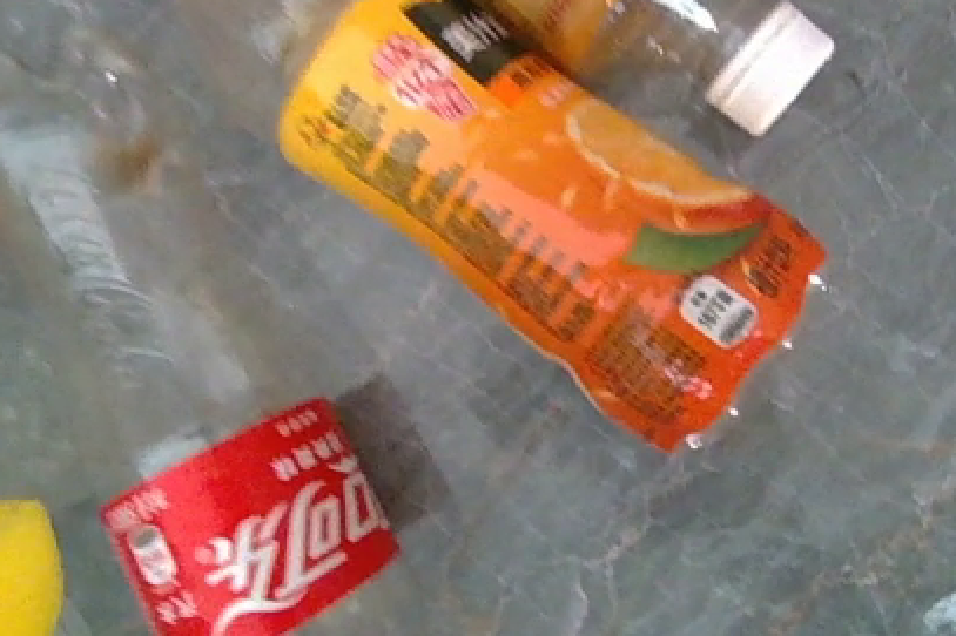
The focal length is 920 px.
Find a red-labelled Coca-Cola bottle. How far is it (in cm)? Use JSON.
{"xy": [247, 526], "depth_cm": 20.7}
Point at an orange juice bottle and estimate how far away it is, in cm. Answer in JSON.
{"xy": [649, 273], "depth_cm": 19.6}
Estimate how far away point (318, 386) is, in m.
0.27
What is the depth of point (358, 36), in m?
0.21
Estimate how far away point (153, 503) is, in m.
0.21
